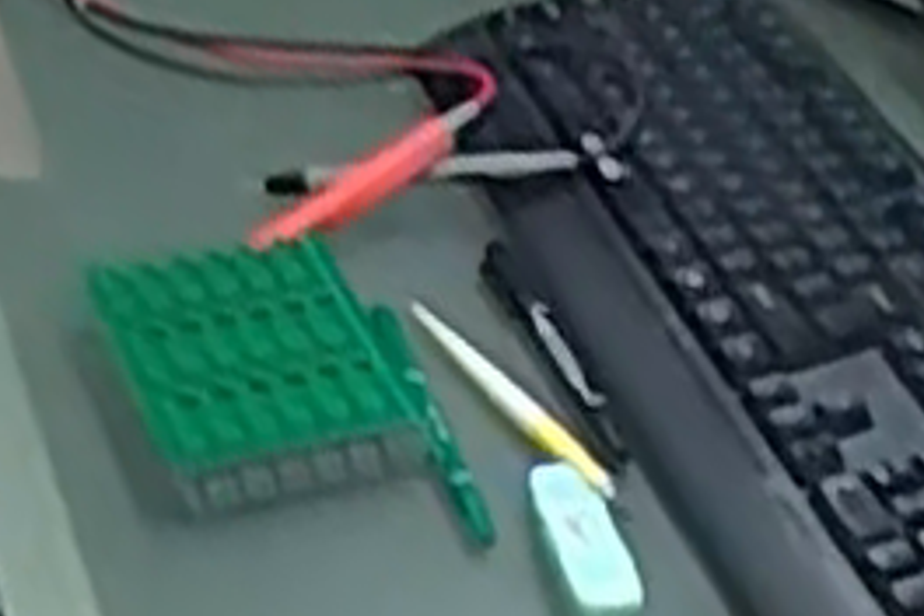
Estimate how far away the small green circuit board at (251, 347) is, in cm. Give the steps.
Opposite edges: (120, 383), (372, 321)
Physical size ≈ 9.4 cm
Size in pixels = √((372 - 120)² + (383 - 321)²) = 260 px
Focal length ≈ 2400 px
Distance = focal length · physical size / size in pixels = 2400 · 9.4 / 260 = 86.8 cm
